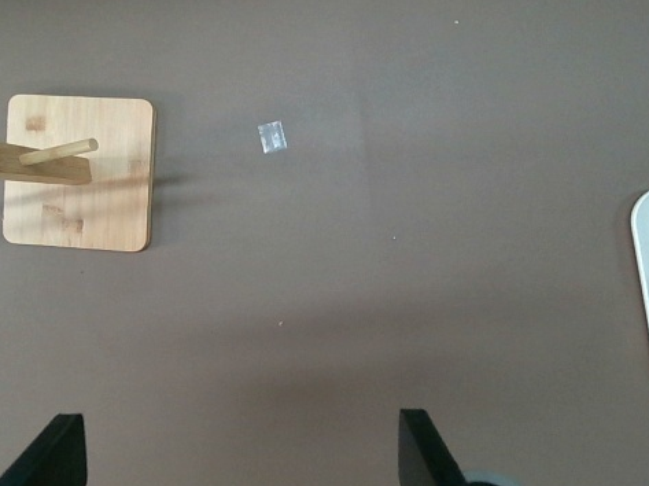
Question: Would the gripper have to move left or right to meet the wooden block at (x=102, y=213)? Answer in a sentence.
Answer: With respect to the fingers, the wooden block at (x=102, y=213) is located on the left.

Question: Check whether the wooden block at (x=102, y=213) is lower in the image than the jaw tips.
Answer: No.

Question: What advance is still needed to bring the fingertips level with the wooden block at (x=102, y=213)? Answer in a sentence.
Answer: The approach-axis offset between the TCP and the wooden block at (x=102, y=213) is 15.9 in.

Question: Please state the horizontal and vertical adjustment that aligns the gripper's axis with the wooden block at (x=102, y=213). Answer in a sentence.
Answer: Aligning the claw with the wooden block at (x=102, y=213) in the gripper's frame takes 7.0 in to the left and 1.5 in up.

